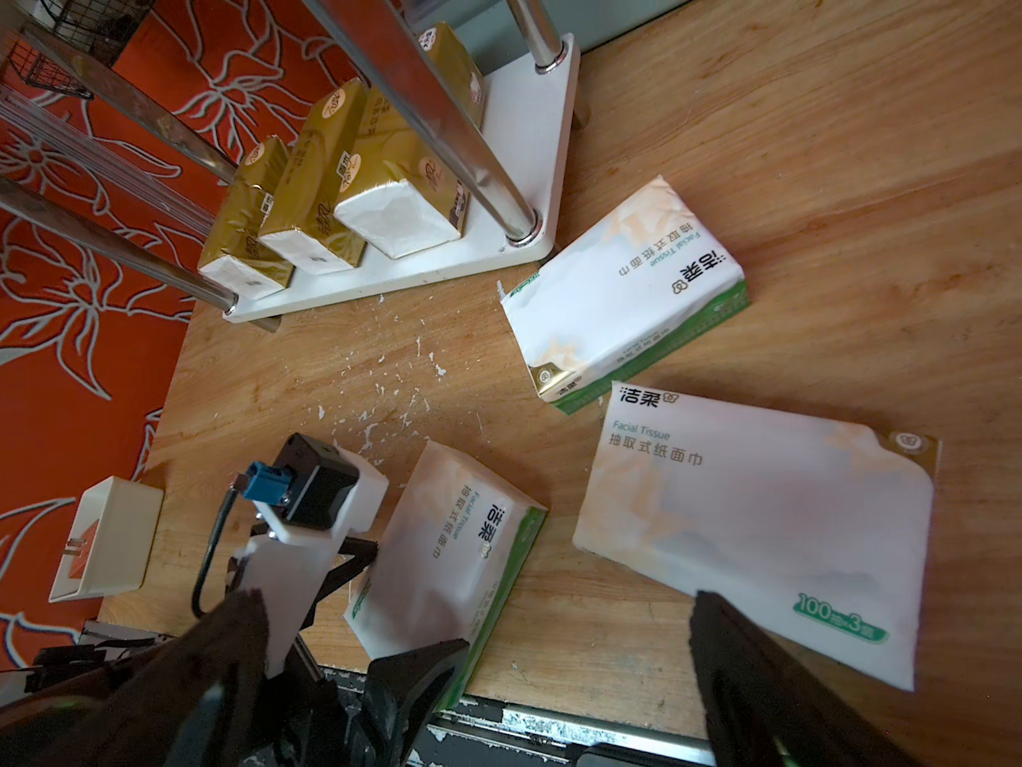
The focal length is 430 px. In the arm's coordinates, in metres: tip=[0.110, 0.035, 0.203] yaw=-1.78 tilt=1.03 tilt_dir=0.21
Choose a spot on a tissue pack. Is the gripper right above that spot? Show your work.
Tissue pack: at (766, 507)
Where the gripper would land: (678, 602)
Offset right in the image ≈ 0.053 m
Offset up in the image ≈ 0.037 m
Image right, in the arm's axes = (cos(yaw), sin(yaw)) = (cos(-1.78), sin(-1.78)) = (-0.208, -0.978)
Image up, in the arm's axes = (-sin(yaw), cos(yaw)) = (0.978, -0.208)
Move = offset right × image right + offset up × image up = 0.053 × (-0.208, -0.978) + 0.037 × (0.978, -0.208) = (0.025, -0.060) m
Goal = tip + move = (0.110, 0.035) + (0.025, -0.060) = (0.135, -0.025) m
Distance to move = √(0.025² + (-0.060)²) = 0.065 m
Lined up (within 0.02 m)? 0.065 ≥ 0.02, so no
